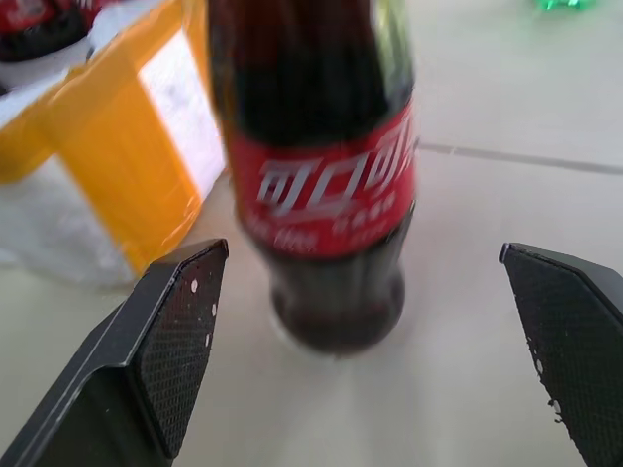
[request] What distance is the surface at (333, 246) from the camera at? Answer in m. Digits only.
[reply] 0.099
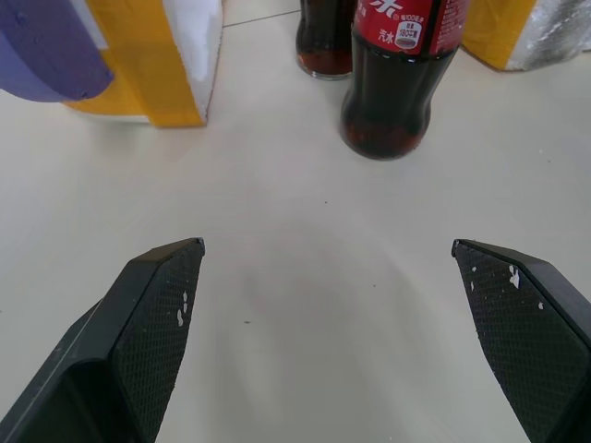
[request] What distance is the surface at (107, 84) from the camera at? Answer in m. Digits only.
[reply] 0.219
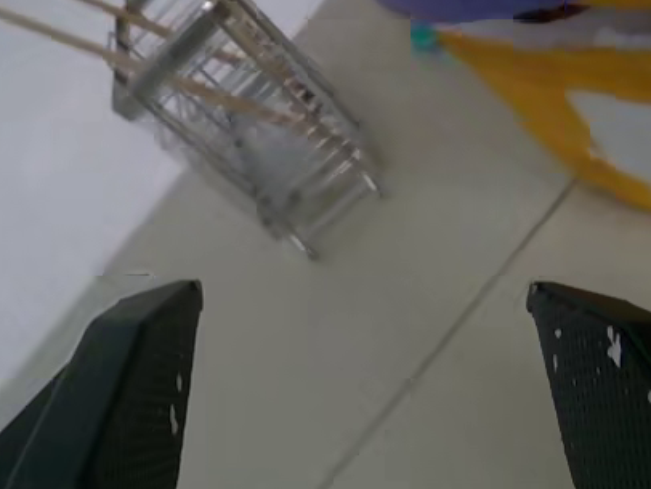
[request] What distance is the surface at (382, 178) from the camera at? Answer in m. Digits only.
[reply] 0.409
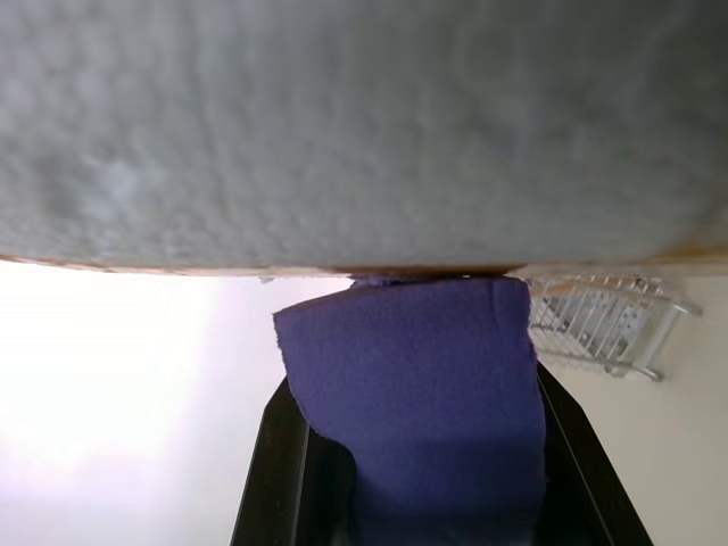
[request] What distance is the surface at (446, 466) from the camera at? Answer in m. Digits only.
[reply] 0.062
